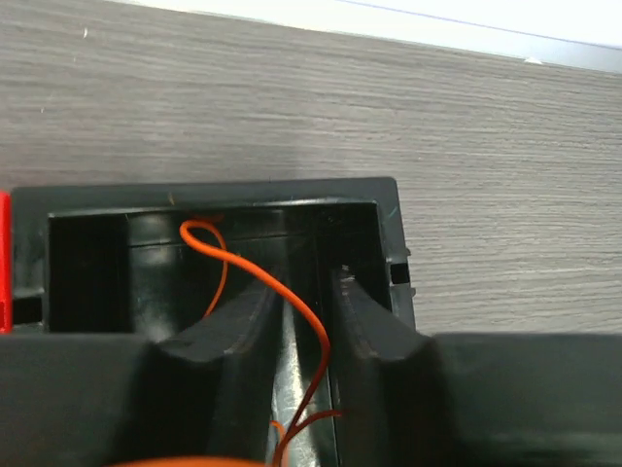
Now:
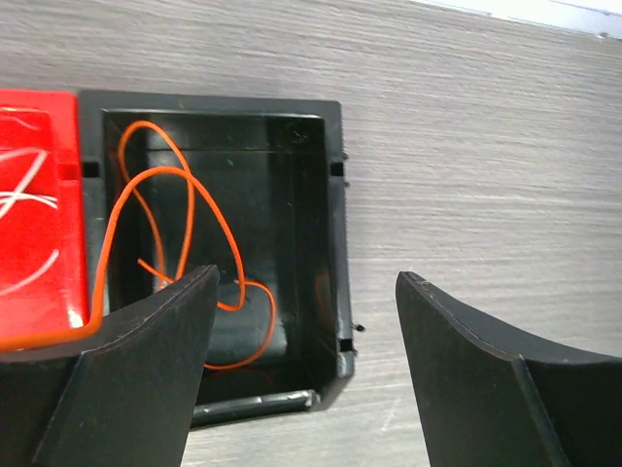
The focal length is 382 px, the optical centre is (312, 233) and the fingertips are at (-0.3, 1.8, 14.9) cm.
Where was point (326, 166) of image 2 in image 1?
[383, 267]
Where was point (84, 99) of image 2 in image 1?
[20, 201]
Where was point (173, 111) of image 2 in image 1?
[160, 208]
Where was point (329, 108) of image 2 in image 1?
[383, 188]
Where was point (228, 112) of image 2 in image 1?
[241, 203]
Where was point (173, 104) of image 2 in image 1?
[159, 198]
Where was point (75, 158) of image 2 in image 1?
[2, 292]
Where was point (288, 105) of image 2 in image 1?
[324, 187]
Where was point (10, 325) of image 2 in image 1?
out of view
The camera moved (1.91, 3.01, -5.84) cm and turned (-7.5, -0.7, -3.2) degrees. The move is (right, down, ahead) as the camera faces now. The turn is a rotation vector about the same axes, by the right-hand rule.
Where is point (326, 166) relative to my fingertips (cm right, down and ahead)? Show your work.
In image 1: (383, 267)
Lens distortion: small
With the camera's turn undone = (383, 267) rotated by (7.5, 0.7, 3.2) degrees = (387, 221)
Shift in x = 387 − 326 = 61 px
Pixels from centre = 387 − 312 = 75 px
Depth = (focal length × move right − pixels from centre × move ahead) / shift = (382 × 1.91 − 75 × (-5.84)) / 61 = (729.62 − (-438)) / 61 = 1167.62 / 61 = 19.1 cm
Right of the camera = (x − centre x) × depth / focal length = (326 − 312) × 19.1 / 382 = 0.7 cm
Down from the camera = (y − centre y) × depth / focal length = (166 − 233) × 19.1 / 382 = -3.4 cm
Offset = (right, down, depth) − fingertips = (0.7, -3.4, 19.1) − (-0.3, 1.8, 14.9) = (1.0, -5.2, 4.2) cm
If I closed now, would that point be between the fingertips? no
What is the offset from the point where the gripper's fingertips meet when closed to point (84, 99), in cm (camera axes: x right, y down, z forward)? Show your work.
In image 1: (20, 201)
Lens distortion: small
With the camera's turn undone = (20, 201) rotated by (7.5, 0.7, 3.2) degrees = (25, 134)
Shift in x = 25 − 84 = -59 px
Pixels from centre = 25 − 312 = -287 px
Depth = (focal length × move right − pixels from centre × move ahead) / shift = (382 × 1.91 − (-287) × (-5.84)) / (-59) = (729.62 − 1676.08) / (-59) = -946.46 / (-59) = 16.0 cm
Right of the camera ≈ -9.7 cm
Down from the camera ≈ -5.7 cm
Offset = (right, down, depth) − fingertips = (-9.7, -5.7, 16.0) − (-0.3, 1.8, 14.9) = (-9.4, -7.5, 1.1) cm
If I closed now, would that point be between the fingertips? no
